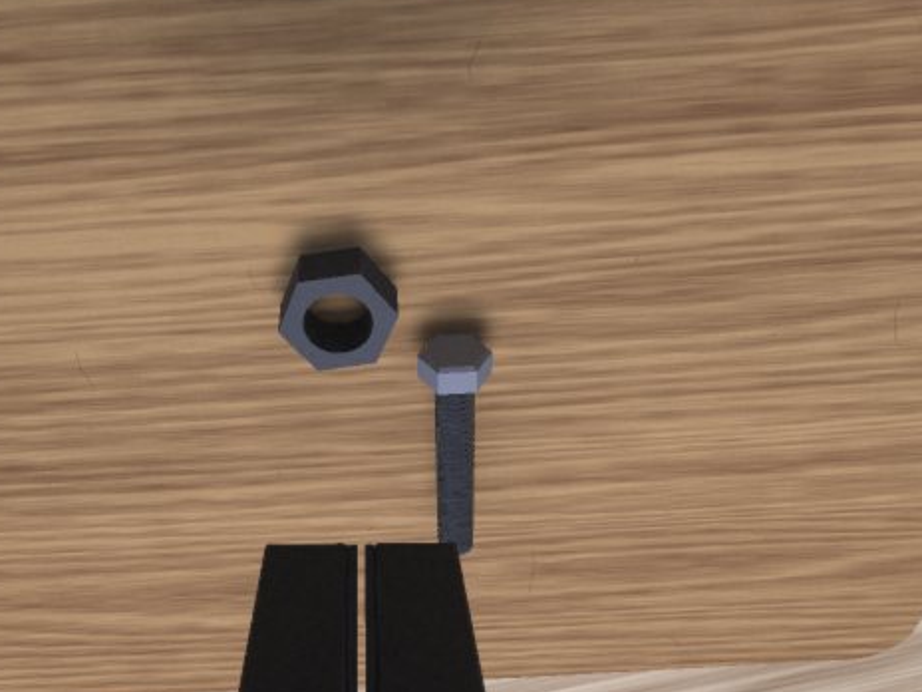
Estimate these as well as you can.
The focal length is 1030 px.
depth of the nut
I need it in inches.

roughly 7.6 in

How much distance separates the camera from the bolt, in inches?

roughly 7.6 in

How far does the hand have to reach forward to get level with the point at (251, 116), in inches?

roughly 3.2 in

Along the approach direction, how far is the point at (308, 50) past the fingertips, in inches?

roughly 3.2 in

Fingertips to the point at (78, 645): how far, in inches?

roughly 5.9 in

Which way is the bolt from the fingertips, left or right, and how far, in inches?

right by 0.7 in

